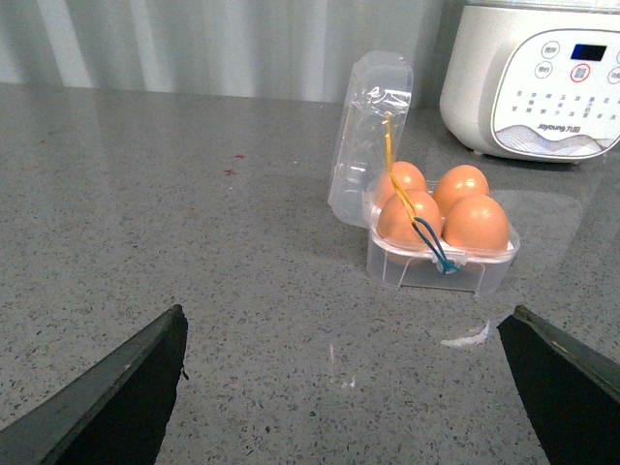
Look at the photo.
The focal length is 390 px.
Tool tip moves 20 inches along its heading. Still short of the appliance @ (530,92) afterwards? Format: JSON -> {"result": false}
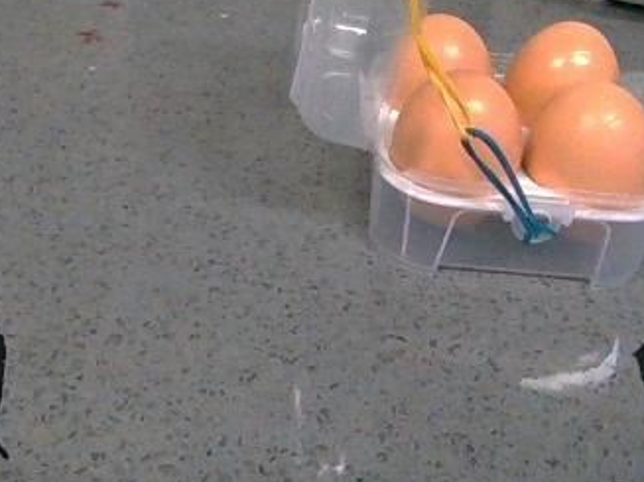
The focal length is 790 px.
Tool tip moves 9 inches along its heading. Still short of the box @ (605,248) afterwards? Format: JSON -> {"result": false}
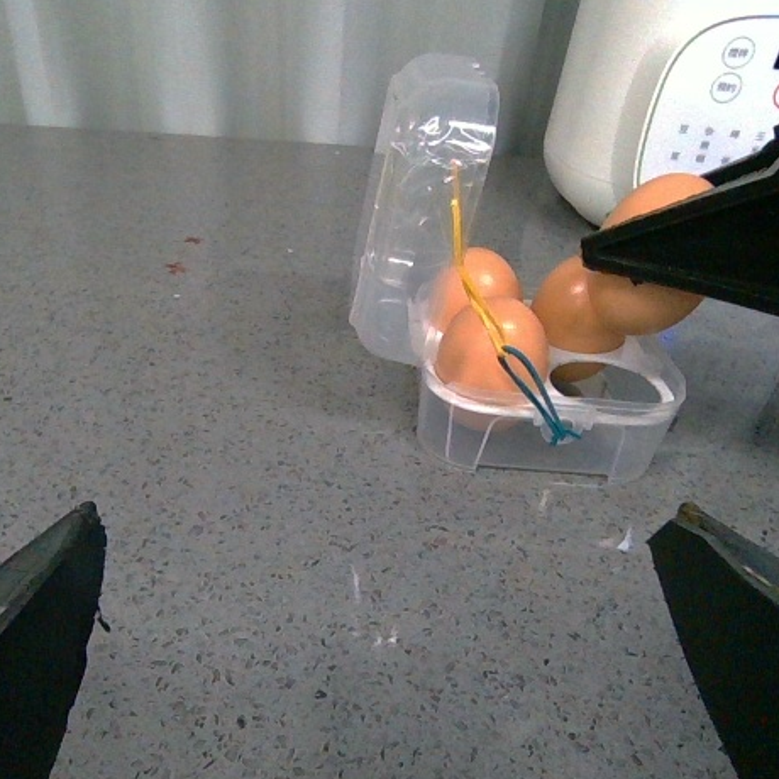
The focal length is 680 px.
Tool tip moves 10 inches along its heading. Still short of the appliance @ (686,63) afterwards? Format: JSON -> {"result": true}
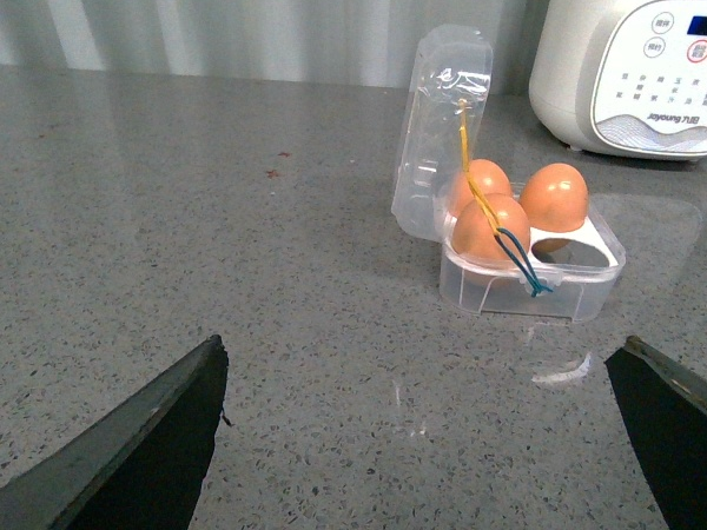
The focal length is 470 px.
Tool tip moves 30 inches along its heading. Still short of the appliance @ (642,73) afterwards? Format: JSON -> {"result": false}
